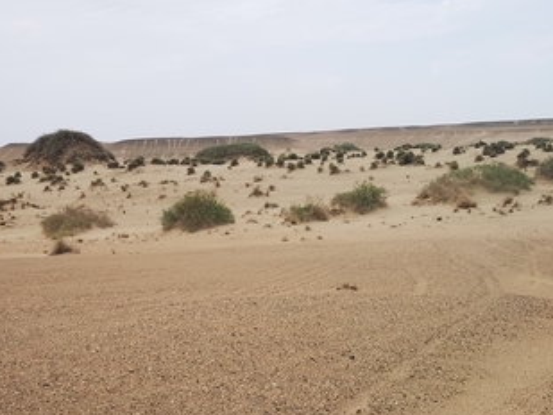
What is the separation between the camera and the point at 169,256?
19.1 metres

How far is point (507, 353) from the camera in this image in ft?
28.7

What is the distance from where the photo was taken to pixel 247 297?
12594 millimetres

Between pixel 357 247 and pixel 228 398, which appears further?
pixel 357 247

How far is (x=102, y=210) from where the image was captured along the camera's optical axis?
103 feet

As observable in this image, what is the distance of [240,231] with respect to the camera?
80.7 ft

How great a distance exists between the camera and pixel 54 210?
1276 inches

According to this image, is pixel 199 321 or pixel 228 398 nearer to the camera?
pixel 228 398

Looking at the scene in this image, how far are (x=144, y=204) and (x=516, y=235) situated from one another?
17374 mm

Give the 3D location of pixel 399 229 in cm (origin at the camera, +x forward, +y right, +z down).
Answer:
(2333, 374, 68)

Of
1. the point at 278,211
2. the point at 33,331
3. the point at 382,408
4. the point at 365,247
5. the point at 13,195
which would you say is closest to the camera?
the point at 382,408

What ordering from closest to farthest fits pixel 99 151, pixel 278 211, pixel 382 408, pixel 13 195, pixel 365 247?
1. pixel 382 408
2. pixel 365 247
3. pixel 278 211
4. pixel 13 195
5. pixel 99 151

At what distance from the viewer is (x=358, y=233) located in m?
22.9

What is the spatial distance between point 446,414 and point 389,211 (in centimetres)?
2137

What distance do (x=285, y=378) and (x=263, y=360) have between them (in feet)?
2.36

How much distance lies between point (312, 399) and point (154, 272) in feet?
30.2

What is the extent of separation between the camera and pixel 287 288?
43.9 feet

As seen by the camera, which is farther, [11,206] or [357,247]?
[11,206]

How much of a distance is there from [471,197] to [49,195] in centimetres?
1983

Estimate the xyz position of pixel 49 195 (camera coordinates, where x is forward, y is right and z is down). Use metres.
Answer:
(37.78, -10.51, -0.53)

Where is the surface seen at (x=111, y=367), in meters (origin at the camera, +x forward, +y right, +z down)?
(8.72, -1.77, 1.75)

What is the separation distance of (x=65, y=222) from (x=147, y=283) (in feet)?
42.4

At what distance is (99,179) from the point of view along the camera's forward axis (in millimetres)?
42376
